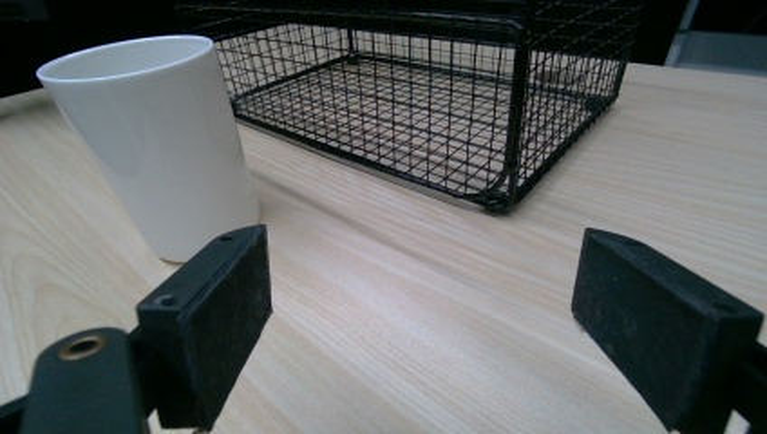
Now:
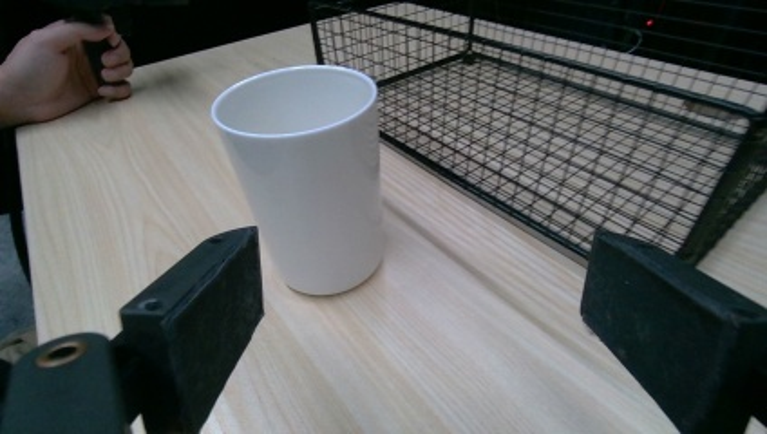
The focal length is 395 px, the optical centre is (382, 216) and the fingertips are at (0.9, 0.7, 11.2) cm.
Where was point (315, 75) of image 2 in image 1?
[157, 45]
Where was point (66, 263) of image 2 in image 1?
out of view
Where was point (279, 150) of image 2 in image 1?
[111, 97]
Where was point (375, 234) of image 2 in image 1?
[241, 191]
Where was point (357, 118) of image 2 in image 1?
[192, 62]
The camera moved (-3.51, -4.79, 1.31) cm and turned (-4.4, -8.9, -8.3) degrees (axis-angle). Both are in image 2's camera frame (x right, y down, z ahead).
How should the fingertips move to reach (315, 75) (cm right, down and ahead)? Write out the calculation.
Same point in image 1: (157, 45)
Lens distortion: small
With the camera's turn undone = (157, 45) rotated by (4.4, 8.9, 8.3) degrees = (253, -5)
Shift in y = -5 - 75 = -80 px
Pixels from centre = -5 - 216 = -221 px
Depth = (focal length · move down - pixels from centre · move ahead) / shift = (395 · (-4.79) - (-221) · 1.31) / (-80) = (-1892.05 - (-289.51)) / (-80) = -1602.54 / (-80) = 20.0 cm
Right of the camera = (x - centre x) · depth / focal length = (315 - 382) · 20.0 / 395 = -3.4 cm
Down from the camera = (y - centre y) · depth / focal length = (75 - 216) · 20.0 / 395 = -7.1 cm
Offset = (right, down, depth) - fingertips = (-3.4, -7.1, 20.0) - (0.9, 0.7, 11.2) = (-4.3, -7.8, 8.8) cm
Between the fingers? no
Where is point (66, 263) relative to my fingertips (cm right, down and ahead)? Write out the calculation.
Same point in image 1: out of view, so can't triangulate
Depth by eye ≈ 24.8 cm
Right of the camera ≈ -20.1 cm
Down from the camera ≈ 3.0 cm
Offset = (right, down, depth) - fingertips = (-20.1, 3.0, 24.8) - (0.9, 0.7, 11.2) = (-21.0, 2.3, 13.6) cm
Between the fingers? no
